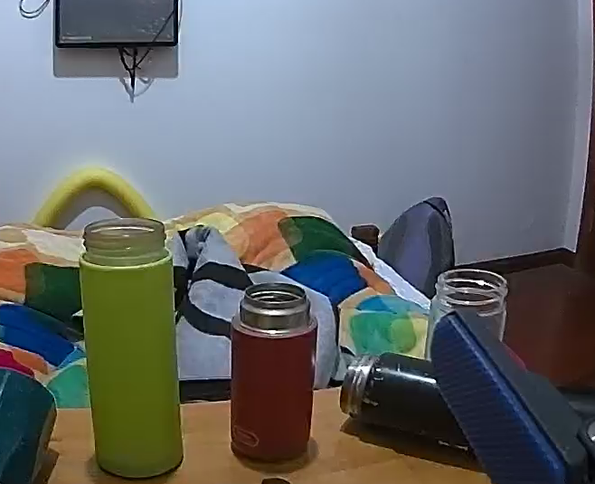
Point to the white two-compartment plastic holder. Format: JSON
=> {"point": null}
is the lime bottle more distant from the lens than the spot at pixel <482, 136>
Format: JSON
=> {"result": false}
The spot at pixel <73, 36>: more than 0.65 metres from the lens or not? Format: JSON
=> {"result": true}
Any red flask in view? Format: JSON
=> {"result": true}
